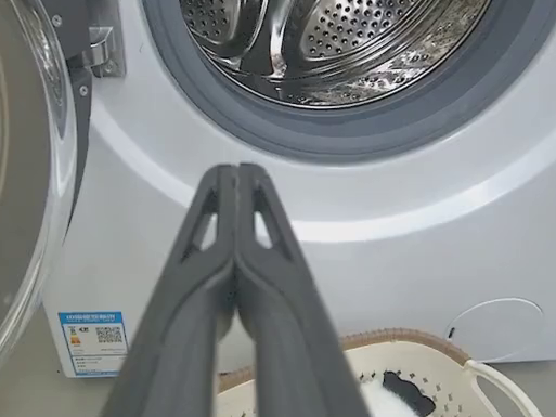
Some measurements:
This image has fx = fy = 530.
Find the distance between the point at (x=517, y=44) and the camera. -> 17 in
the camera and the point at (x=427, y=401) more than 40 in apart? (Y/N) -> N
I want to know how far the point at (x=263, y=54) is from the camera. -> 32 in
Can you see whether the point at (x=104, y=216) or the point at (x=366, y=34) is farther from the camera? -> The point at (x=366, y=34)
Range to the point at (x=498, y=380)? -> 19 in
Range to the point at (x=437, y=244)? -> 21 in
